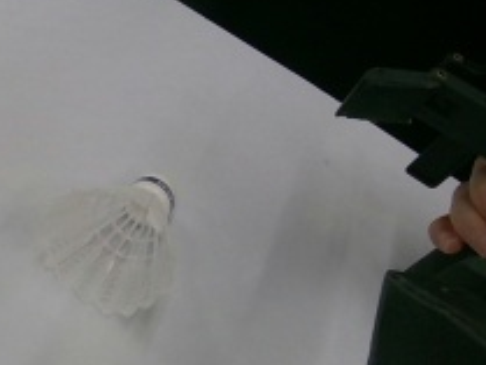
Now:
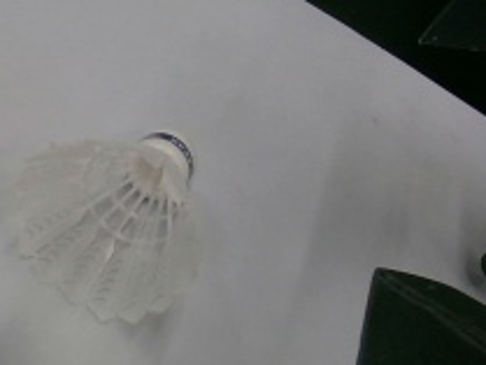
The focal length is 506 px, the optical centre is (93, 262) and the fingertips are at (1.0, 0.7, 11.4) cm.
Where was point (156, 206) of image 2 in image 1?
[146, 231]
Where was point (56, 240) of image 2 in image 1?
[72, 256]
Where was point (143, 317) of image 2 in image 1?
[135, 311]
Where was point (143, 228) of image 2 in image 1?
[136, 248]
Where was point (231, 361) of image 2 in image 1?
[202, 347]
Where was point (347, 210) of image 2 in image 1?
[300, 233]
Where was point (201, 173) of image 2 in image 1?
[181, 204]
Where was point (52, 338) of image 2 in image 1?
[68, 327]
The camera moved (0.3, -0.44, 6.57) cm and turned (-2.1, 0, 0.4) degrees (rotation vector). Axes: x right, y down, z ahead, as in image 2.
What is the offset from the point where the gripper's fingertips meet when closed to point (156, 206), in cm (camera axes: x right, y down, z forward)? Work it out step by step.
Same point in image 1: (146, 231)
Lens distortion: small
With the camera's turn undone = (146, 231) rotated by (2.1, 0, -0.4) degrees = (146, 212)
Shift in x = 146 - 156 = -10 px
Pixels from centre = 146 - 93 = 53 px
Depth = (focal length * move right - pixels from centre * move ahead) / shift = (506 * 0.3 - 53 * 6.57) / (-10) = (151.8 - 348.21) / (-10) = -196.41 / (-10) = 19.6 cm
Right of the camera = (x - centre x) * depth / focal length = (156 - 93) * 19.6 / 506 = 2.4 cm
Down from the camera = (y - centre y) * depth / focal length = (206 - 262) * 19.6 / 506 = -2.2 cm
From the fingertips = (right, down, depth) - fingertips = (2.4, -2.2, 19.6) - (1.0, 0.7, 11.4) = (1.4, -2.9, 8.2) cm
If I closed now, would that point be between the fingertips? no
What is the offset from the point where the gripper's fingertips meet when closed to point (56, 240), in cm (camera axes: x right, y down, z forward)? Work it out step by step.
Same point in image 1: (72, 256)
Lens distortion: small
With the camera's turn undone = (72, 256) rotated by (2.1, 0, -0.4) degrees = (72, 238)
Shift in x = 72 - 56 = 16 px
Pixels from centre = 72 - 93 = -21 px
Depth = (focal length * move right - pixels from centre * move ahead) / shift = (506 * 0.3 - (-21) * 6.57) / 16 = (151.8 - (-137.97)) / 16 = 289.77 / 16 = 18.1 cm
Right of the camera = (x - centre x) * depth / focal length = (56 - 93) * 18.1 / 506 = -1.3 cm
Down from the camera = (y - centre y) * depth / focal length = (240 - 262) * 18.1 / 506 = -0.8 cm
From the fingertips = (right, down, depth) - fingertips = (-1.3, -0.8, 18.1) - (1.0, 0.7, 11.4) = (-2.3, -1.5, 6.7) cm
If I closed now, would that point be between the fingertips? no
